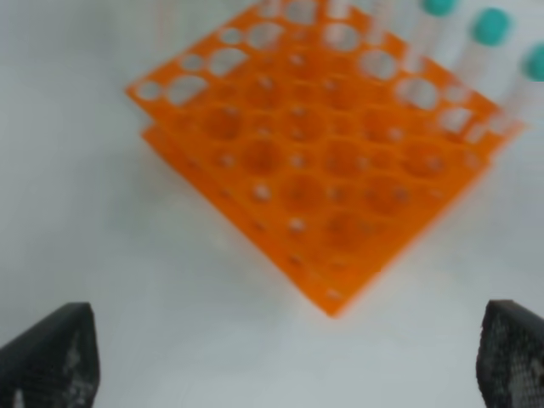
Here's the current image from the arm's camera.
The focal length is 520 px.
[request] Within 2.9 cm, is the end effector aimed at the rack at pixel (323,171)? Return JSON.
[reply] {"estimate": false}
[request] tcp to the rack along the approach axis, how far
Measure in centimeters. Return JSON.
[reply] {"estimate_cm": 21.6}
